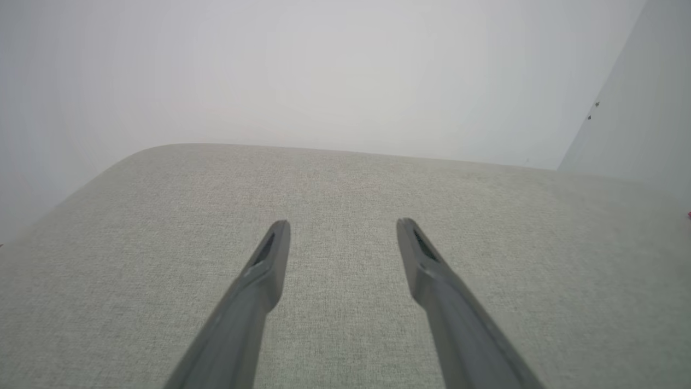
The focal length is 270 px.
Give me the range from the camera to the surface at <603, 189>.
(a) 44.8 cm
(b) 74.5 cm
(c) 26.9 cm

a

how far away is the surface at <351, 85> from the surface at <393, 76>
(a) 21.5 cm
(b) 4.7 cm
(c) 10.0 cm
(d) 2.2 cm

c

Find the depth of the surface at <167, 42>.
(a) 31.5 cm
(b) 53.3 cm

b

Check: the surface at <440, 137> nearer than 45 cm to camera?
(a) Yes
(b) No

b

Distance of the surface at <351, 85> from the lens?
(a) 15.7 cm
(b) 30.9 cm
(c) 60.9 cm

c

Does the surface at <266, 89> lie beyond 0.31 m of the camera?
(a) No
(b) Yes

b

